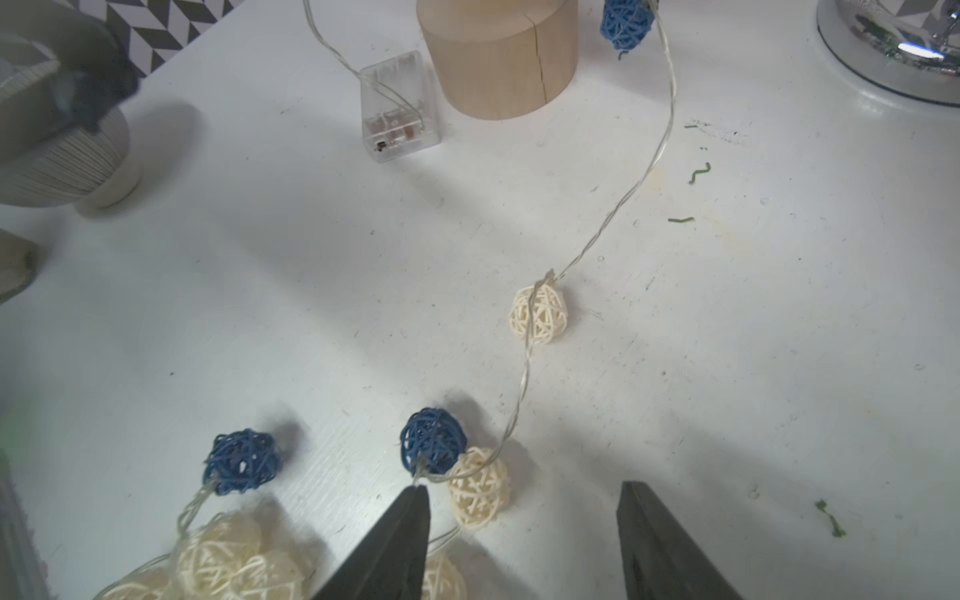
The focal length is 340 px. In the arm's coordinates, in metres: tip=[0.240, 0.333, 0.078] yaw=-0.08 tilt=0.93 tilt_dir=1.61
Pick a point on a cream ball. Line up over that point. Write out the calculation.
Cream ball: at (480, 491)
Where the gripper would land: (509, 491)
Error right in the picture ≈ -0.013 m
Error up in the picture ≈ 0.000 m
Picture right, in the arm's axes = (cos(yaw), sin(yaw)) = (cos(-0.08), sin(-0.08)) = (0.997, -0.080)
Picture up, in the arm's axes = (-sin(yaw), cos(yaw)) = (0.080, 0.997)
Move = error right × picture right + error up × picture up = -0.013 × (0.997, -0.080) + 0.000 × (0.080, 0.997) = (-0.013, 0.001) m
Goal = tip + move = (0.240, 0.333) + (-0.013, 0.001) = (0.227, 0.334) m
Distance to move = √((-0.013)² + 0.001²) = 0.013 m
Lined up already (within 0.02 m)? 0.013 < 0.02, so yes
